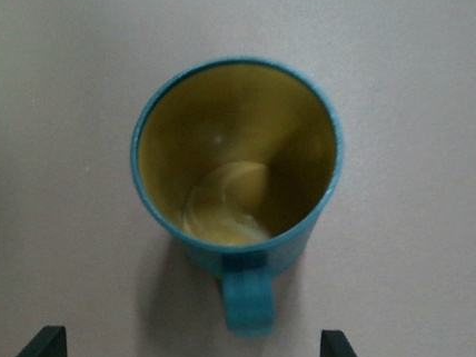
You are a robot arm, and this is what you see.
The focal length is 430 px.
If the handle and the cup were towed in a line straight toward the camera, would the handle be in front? Yes
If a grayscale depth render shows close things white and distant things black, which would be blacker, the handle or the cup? The cup
